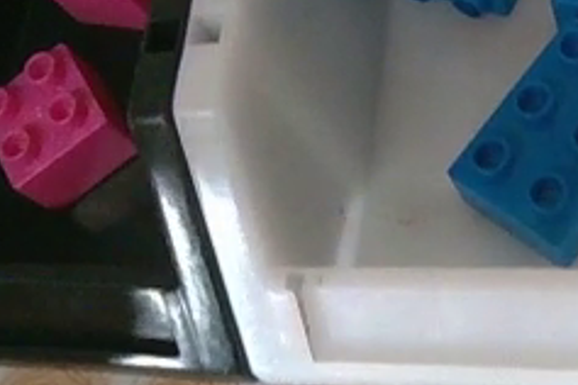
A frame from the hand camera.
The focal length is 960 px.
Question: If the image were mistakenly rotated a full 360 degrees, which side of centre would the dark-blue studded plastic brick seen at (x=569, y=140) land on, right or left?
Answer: right

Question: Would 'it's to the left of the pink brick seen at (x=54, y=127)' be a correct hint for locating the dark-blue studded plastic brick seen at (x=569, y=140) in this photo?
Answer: no

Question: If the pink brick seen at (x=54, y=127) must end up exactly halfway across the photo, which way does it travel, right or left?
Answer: right

